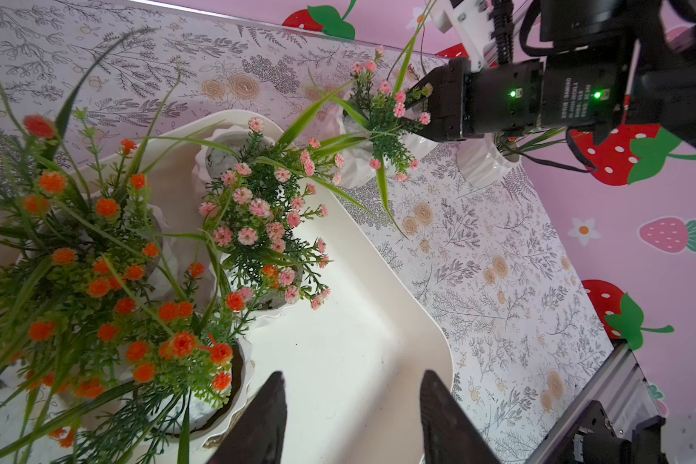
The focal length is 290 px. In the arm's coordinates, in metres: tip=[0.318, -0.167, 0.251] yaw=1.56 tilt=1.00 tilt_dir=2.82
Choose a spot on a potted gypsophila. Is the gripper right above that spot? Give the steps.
Potted gypsophila: pixel (70, 320)
Spot straight below the gripper: (255, 373)
Gap right in the picture ≈ -0.110 m
Gap up in the picture ≈ 0.024 m
Picture right, in the arm's axes = (cos(yaw), sin(yaw)) = (cos(1.56), sin(1.56)) = (0.011, 1.000)
Picture up, in the arm's axes = (-sin(yaw), cos(yaw)) = (-1.000, 0.011)
Move = gap right * picture right + gap up * picture up = -0.110 * (0.011, 1.000) + 0.024 * (-1.000, 0.011) = (-0.025, -0.110) m
Goal = tip + move = (0.318, -0.167) + (-0.025, -0.110) = (0.293, -0.277) m
Distance to move = sqrt((-0.025)^2 + (-0.110)^2) = 0.113 m
Lined up (within 0.02 m)? 0.113 >= 0.02, so no
